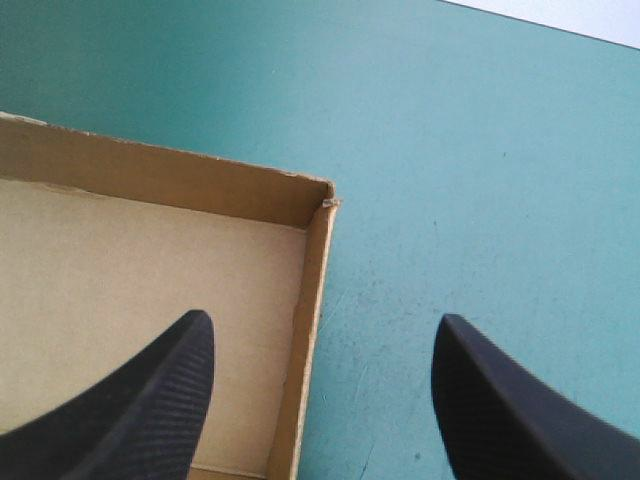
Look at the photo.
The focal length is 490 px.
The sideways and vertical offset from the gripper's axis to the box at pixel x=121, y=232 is 0.149 m to the left and 0.068 m down.
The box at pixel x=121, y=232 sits 0.289 m from the gripper's fingertips.
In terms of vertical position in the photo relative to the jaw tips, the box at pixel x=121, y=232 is further up.
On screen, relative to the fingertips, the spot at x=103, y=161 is higher.
